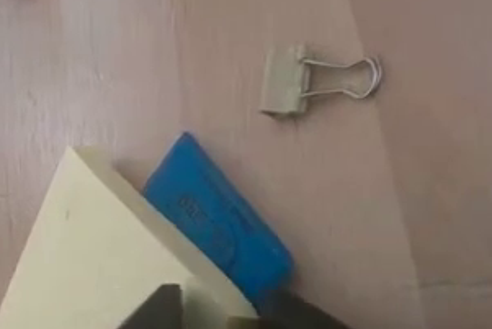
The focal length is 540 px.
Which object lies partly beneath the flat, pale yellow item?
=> The blue eraser
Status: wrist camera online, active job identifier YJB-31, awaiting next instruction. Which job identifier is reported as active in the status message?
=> The active job identifier is YJB-31.
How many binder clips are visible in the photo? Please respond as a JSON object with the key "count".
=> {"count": 1}
How wide do my fingers need to spread to hold the blue eraser seen at (x=214, y=218), in inches?
=> 0.6 inches
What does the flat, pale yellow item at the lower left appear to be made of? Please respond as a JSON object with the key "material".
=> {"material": "paper"}
